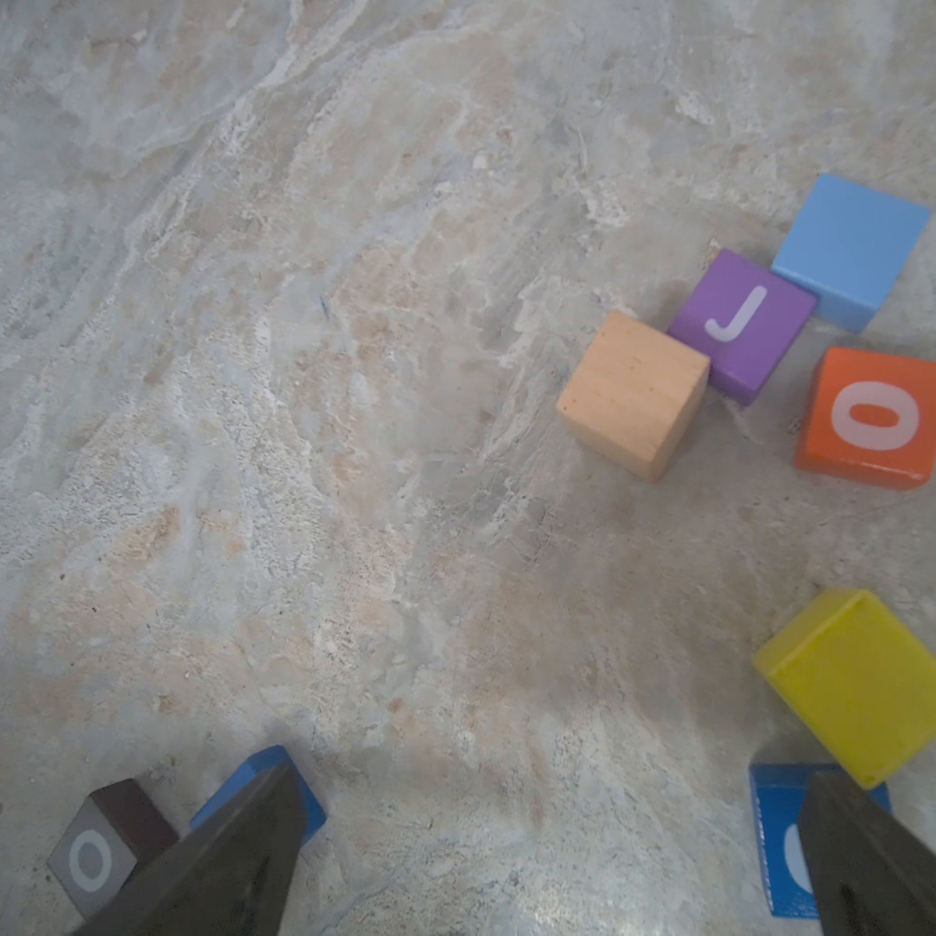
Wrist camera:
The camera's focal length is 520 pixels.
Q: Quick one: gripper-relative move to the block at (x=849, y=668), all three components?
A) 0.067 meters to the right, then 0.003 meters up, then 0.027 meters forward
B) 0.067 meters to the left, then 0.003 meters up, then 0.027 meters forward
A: A
